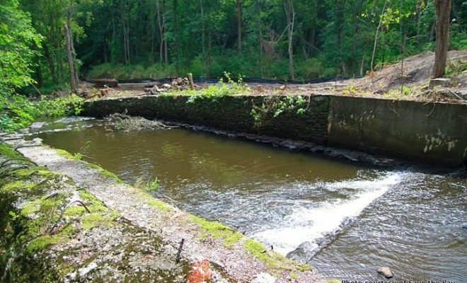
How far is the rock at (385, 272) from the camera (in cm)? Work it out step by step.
Edges: (378, 267), (393, 276)
Actual size ≈ 18.5 cm
Size in the image = sqrt((393 - 378)^2 + (276 - 267)^2) = 17 px
Focal length ≈ 340 px
Depth = focal length * actual size / size in the image = 340 * 18.5 / 17 = 370.0 cm
